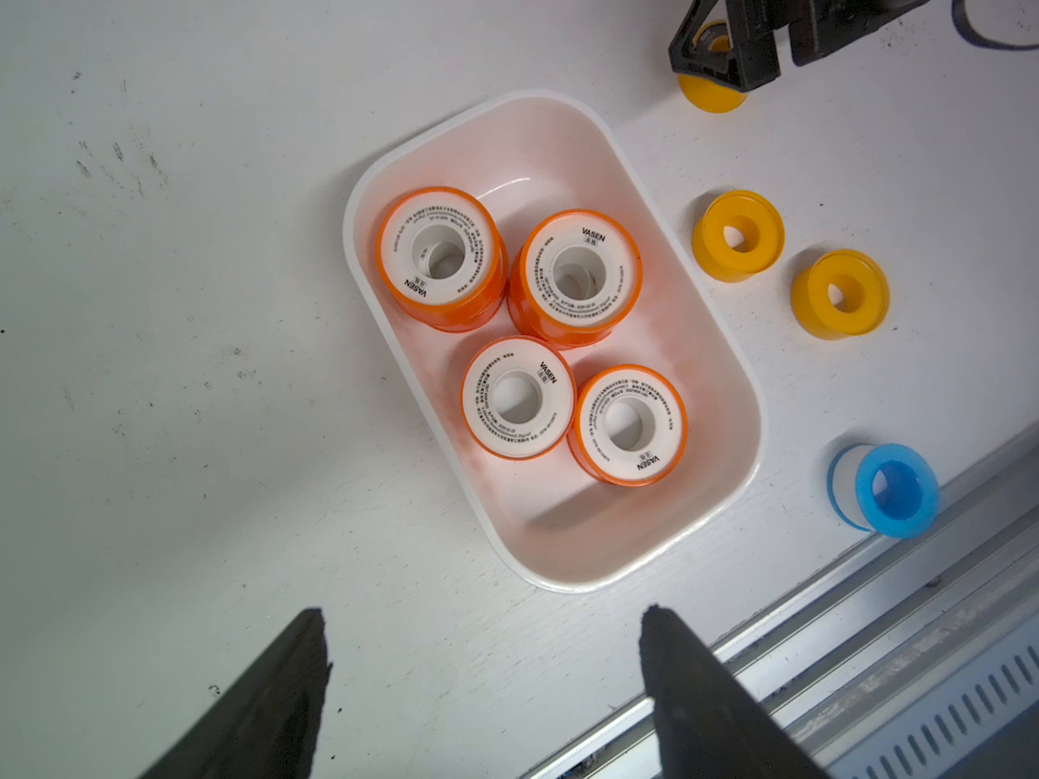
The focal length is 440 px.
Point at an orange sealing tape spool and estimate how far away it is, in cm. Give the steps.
Position in the image: (438, 239)
Opposite edges: (388, 288), (498, 233)
Size in the image = √((498 - 388)² + (288 - 233)²) = 123 px
Real size ≈ 7.0 cm
Distance = focal length · real size / size in the image = 440 · 7.0 / 123 = 25.0 cm
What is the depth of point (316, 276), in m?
0.30
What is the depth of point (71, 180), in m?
0.30
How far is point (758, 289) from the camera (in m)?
0.31
